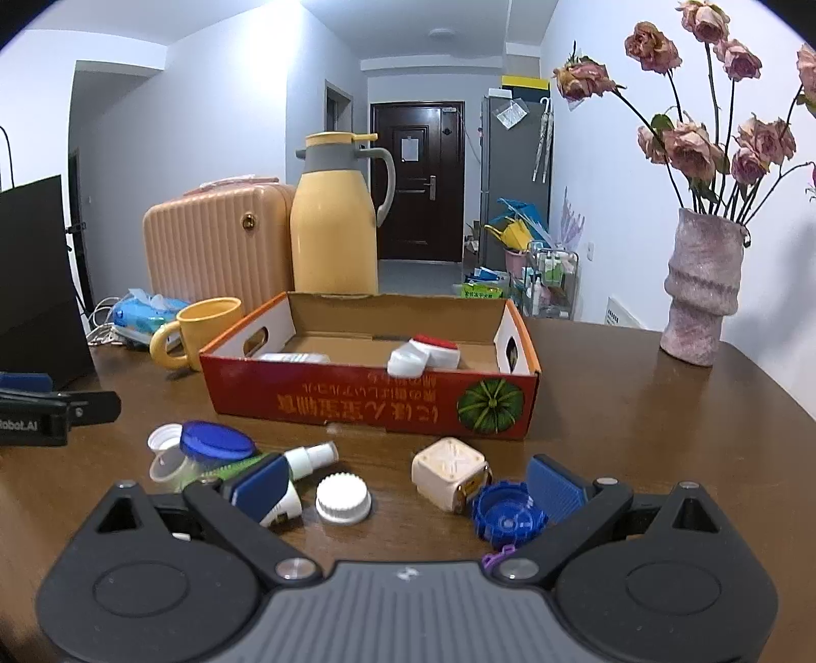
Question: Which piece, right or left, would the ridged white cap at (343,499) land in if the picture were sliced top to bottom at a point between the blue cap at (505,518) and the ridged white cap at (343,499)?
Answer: Left

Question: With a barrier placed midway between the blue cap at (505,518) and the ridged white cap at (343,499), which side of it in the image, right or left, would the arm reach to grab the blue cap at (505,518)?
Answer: Right

